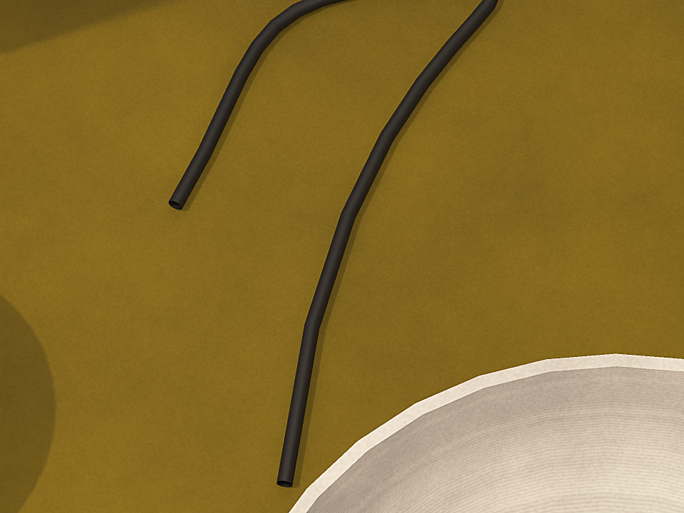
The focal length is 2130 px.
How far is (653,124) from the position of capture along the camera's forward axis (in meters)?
0.552

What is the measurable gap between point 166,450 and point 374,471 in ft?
0.229

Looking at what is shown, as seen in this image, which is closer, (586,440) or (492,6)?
(586,440)

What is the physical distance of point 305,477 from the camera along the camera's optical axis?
503mm

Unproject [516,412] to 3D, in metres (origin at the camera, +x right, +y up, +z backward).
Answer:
(0.038, -0.034, -0.466)

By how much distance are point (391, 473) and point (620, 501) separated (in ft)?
0.186

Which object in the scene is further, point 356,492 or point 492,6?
point 492,6

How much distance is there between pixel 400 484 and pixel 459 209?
9.9 cm

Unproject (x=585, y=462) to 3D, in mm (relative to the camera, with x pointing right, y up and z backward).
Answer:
(55, -46, -477)

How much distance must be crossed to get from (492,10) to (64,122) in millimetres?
117

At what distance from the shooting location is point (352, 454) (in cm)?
44.9

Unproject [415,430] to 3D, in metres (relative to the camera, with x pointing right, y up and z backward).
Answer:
(0.016, -0.037, -0.456)

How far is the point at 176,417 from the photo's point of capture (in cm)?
51.0

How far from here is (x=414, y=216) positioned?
537 millimetres

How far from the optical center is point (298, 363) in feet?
1.687

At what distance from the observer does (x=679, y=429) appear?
471mm

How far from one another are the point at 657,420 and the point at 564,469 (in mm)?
24

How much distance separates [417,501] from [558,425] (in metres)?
0.035

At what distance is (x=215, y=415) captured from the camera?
0.510 metres

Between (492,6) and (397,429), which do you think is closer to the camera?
(397,429)

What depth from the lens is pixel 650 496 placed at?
48.0 cm
